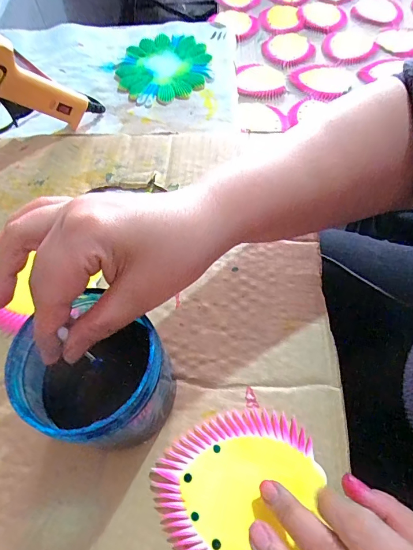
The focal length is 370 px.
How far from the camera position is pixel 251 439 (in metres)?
0.245

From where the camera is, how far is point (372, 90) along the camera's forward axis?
2.136 feet

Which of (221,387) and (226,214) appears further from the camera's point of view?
(221,387)

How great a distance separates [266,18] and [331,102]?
0.285 m

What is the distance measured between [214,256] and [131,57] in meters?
0.402

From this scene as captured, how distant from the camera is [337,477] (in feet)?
0.768

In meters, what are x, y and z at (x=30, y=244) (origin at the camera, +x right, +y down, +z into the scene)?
(-0.096, -0.017, 0.200)

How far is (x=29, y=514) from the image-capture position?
0.237 meters

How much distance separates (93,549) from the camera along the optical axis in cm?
22.7

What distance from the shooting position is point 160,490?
0.236 meters

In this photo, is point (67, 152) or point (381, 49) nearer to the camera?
point (67, 152)

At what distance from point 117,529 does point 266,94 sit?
2.127 ft

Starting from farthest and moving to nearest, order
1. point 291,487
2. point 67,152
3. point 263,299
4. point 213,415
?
point 67,152 > point 263,299 > point 213,415 > point 291,487

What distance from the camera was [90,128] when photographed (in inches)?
16.99

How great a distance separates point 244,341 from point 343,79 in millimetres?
579

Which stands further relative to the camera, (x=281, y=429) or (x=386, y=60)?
(x=386, y=60)

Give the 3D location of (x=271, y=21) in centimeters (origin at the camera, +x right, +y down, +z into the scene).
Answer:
(13.7, -53.0, 76.5)

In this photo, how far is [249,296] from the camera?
0.989 feet

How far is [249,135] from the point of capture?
401 mm

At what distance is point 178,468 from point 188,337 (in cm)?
9.2

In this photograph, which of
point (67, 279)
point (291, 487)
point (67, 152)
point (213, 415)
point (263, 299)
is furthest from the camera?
point (67, 152)

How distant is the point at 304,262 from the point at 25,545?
11.05 inches

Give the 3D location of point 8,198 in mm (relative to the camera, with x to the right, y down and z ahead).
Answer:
(-202, -79, 374)
